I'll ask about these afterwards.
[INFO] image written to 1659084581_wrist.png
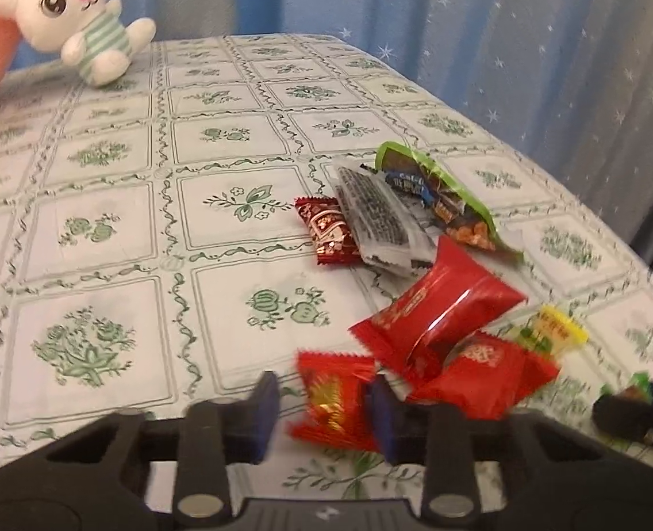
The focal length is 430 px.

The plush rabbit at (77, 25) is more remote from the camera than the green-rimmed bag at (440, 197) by 8.7 cm.
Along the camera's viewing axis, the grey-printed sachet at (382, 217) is 22.3 cm out.
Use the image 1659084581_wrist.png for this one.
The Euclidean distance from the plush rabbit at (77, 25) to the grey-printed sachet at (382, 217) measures 38.7 cm.
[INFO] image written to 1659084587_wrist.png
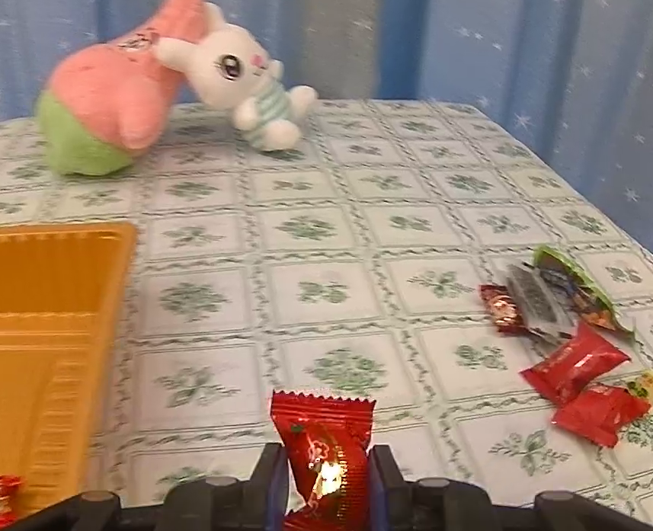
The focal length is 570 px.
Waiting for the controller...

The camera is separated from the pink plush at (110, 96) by 53.0 cm.
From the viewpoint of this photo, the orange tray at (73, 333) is 39.1 cm away.
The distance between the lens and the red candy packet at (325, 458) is 14.6 cm.
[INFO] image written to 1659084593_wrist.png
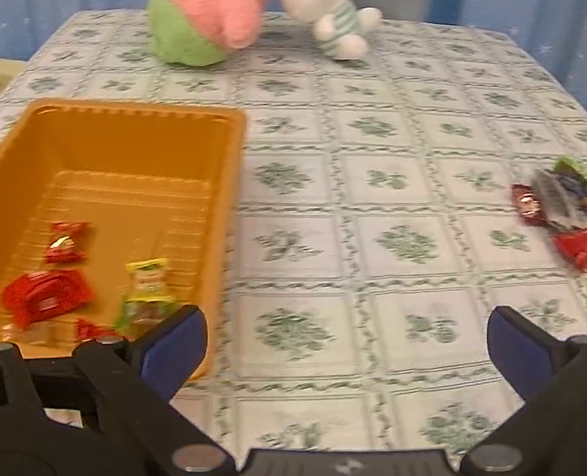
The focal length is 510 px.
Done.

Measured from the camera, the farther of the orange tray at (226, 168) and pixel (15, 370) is the orange tray at (226, 168).
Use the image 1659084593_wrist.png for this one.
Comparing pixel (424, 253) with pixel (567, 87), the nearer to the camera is pixel (424, 253).
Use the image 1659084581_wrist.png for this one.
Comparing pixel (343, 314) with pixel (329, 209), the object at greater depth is pixel (329, 209).
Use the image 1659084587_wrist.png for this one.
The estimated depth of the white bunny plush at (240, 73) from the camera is 59.3 cm.
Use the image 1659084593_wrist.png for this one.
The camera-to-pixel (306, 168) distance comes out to 49.5 cm.
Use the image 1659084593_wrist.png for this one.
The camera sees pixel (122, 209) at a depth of 43.5 cm.
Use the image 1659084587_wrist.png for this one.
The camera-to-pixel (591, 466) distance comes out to 32.3 cm.
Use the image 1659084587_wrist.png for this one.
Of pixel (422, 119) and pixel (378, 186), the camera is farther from pixel (422, 119).
